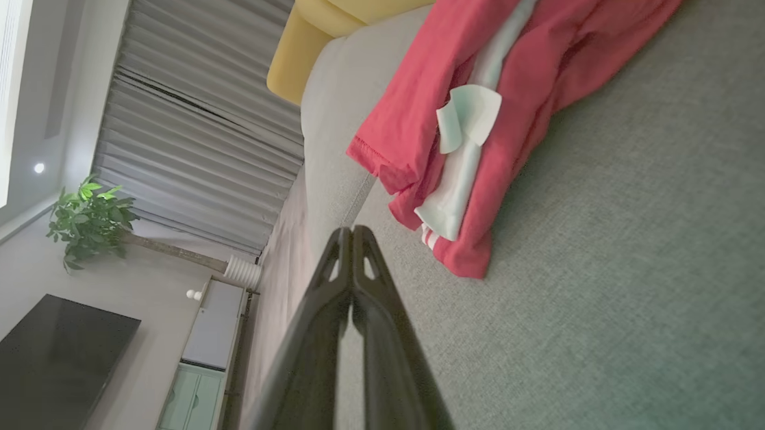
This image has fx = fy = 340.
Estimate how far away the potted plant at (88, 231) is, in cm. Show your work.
Physical size ≈ 73.7 cm
Endpoints: (75, 269), (103, 191)
Apparent size = sqrt((103 - 75)^2 + (269 - 191)^2) = 83 px
Distance from the camera = focal length * physical size / apparent size = 340 * 73.7 / 83 = 301.9 cm
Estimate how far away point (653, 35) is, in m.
0.141
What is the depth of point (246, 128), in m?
3.672
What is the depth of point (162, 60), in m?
3.299
